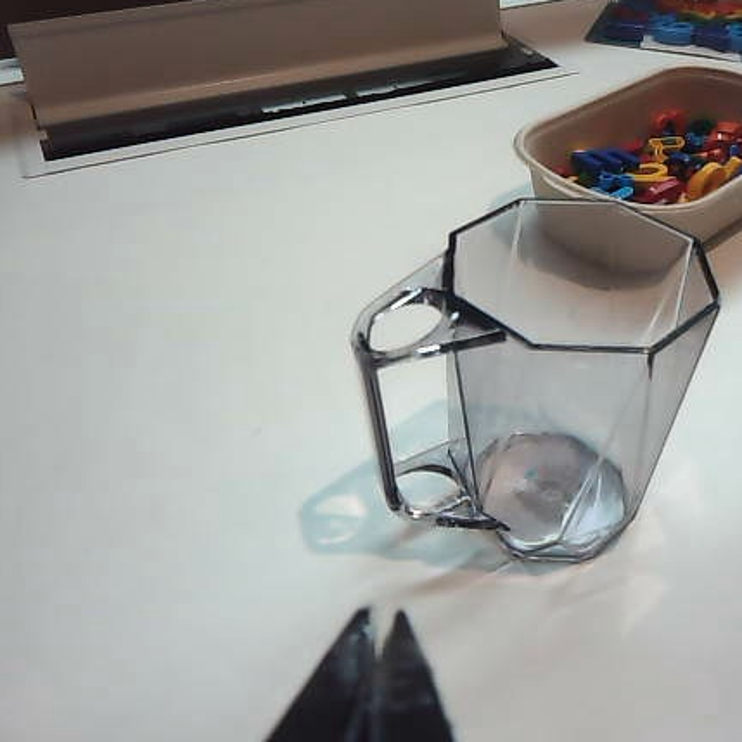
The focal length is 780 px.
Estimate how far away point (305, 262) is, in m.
0.408
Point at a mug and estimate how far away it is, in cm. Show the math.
Pixel: (573, 308)
Opposite edges: (452, 524), (583, 200)
Size in pixels = √((583 - 452)² + (524 - 200)²) = 349 px
True size ≈ 11.5 cm
Depth = focal length · true size / size in pixels = 780 · 11.5 / 349 = 25.7 cm
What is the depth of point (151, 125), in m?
0.530
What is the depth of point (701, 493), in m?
0.294
